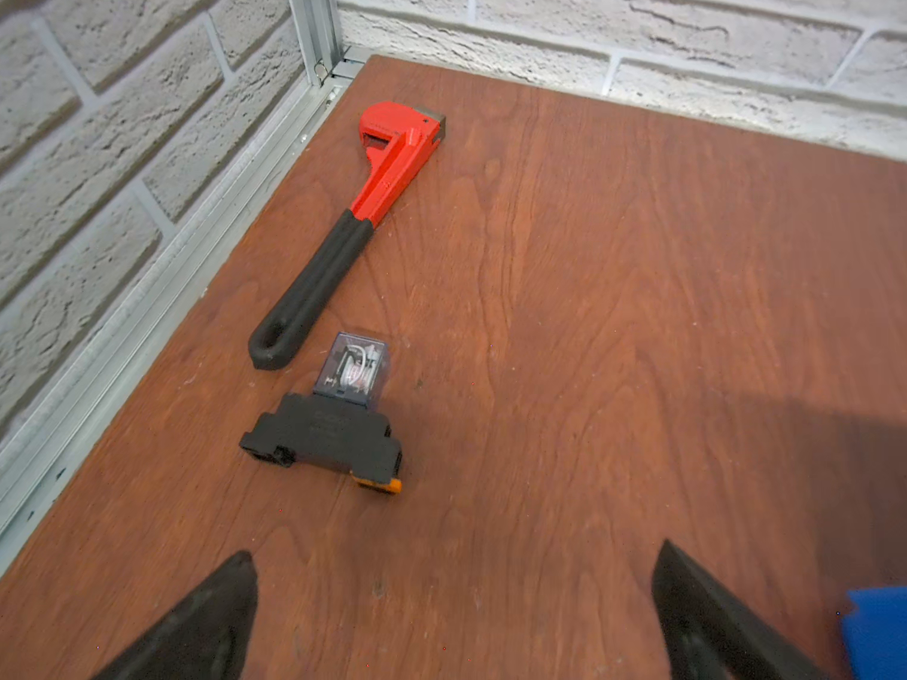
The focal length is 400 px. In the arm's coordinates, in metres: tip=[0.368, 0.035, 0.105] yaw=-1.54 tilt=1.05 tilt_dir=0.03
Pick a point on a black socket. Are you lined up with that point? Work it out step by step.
Black socket: at (328, 429)
Spot straight below the gripper: (450, 597)
Error right in the picture ≈ -0.057 m
Error up in the picture ≈ 0.061 m
Picture right, in the arm's axes = (cos(yaw), sin(yaw)) = (cos(-1.54), sin(-1.54)) = (0.031, -1.000)
Picture up, in the arm's axes = (-sin(yaw), cos(yaw)) = (1.000, 0.031)
Move = error right × picture right + error up × picture up = -0.057 × (0.031, -1.000) + 0.061 × (1.000, 0.031) = (0.059, 0.059) m
New position = tip + move = (0.368, 0.035) + (0.059, 0.059) = (0.427, 0.094) m
Distance to move = √(0.059² + 0.059²) = 0.083 m
Lined up (within 0.02 m)? 0.083 ≥ 0.02, so no
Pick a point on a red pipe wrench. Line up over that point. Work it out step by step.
Red pipe wrench: at (390, 156)
Spot straight below the gripper: (450, 597)
Error right in the picture ≈ -0.045 m
Error up in the picture ≈ 0.256 m
Picture right, in the arm's axes = (cos(yaw), sin(yaw)) = (cos(-1.54), sin(-1.54)) = (0.031, -1.000)
Picture up, in the arm's axes = (-sin(yaw), cos(yaw)) = (1.000, 0.031)
Move = error right × picture right + error up × picture up = -0.045 × (0.031, -1.000) + 0.256 × (1.000, 0.031) = (0.255, 0.053) m
New position = tip + move = (0.368, 0.035) + (0.255, 0.053) = (0.623, 0.088) m
Distance to move = √(0.255² + 0.053²) = 0.260 m
Lined up to begin with (within 0.02 m)? 0.260 ≥ 0.02, so no
